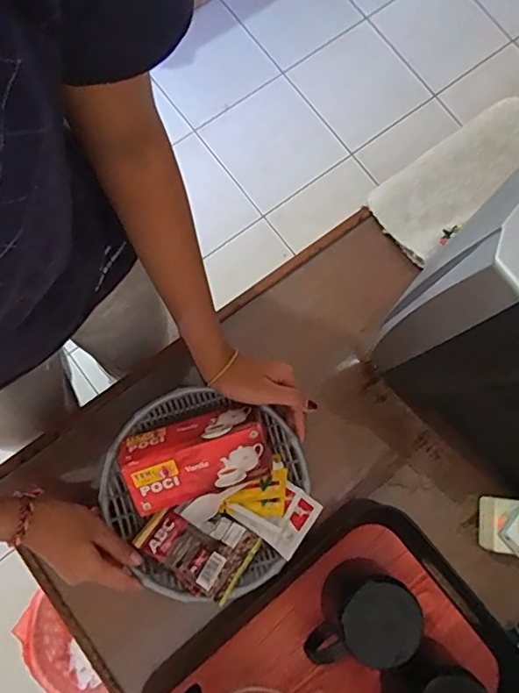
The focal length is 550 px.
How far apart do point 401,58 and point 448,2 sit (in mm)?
270

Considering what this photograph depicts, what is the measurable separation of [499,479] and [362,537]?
162 mm

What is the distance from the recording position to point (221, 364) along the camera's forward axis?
1.786 ft

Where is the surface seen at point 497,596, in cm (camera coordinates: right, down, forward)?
(26.4, 27.7, 60.8)

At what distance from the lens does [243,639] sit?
585 mm

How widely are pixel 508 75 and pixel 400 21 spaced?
1.191 ft

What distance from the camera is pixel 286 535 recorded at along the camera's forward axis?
55.8 cm

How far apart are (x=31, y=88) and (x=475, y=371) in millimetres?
354

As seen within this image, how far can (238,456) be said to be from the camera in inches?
21.65

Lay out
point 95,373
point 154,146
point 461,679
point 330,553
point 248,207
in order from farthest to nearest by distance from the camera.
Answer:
point 248,207 → point 95,373 → point 330,553 → point 461,679 → point 154,146

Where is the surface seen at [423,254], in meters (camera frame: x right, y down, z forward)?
(0.194, -0.108, 0.649)

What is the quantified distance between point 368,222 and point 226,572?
1.419ft

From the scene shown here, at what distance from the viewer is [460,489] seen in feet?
2.050

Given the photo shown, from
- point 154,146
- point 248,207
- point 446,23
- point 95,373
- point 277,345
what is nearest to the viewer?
point 154,146

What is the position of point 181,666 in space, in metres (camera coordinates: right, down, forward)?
(-0.082, 0.336, 0.578)

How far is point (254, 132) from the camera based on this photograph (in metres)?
1.483

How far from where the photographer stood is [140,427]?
578mm

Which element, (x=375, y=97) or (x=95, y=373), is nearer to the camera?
(x=95, y=373)

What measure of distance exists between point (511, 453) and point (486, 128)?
0.414 m

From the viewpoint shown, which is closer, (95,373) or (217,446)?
(217,446)

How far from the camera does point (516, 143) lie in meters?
0.698

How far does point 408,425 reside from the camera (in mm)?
655
